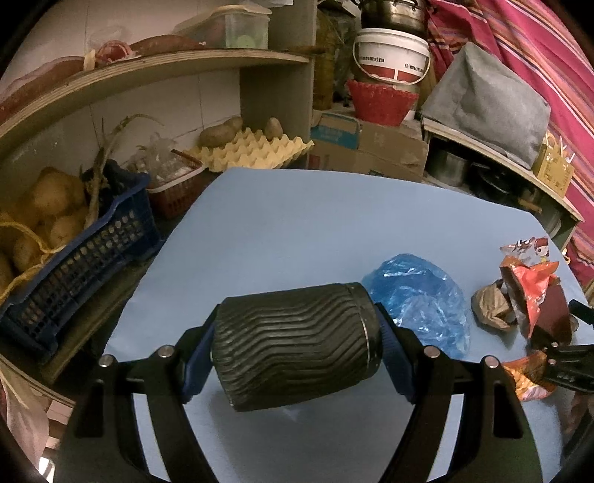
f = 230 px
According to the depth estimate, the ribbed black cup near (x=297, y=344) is 3 inches from the camera.
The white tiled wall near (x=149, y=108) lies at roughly 16 inches from the camera.
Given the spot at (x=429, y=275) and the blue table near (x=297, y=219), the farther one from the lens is the blue table near (x=297, y=219).
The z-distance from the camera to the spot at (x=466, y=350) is 5 inches.
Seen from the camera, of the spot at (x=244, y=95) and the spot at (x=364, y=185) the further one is the spot at (x=244, y=95).
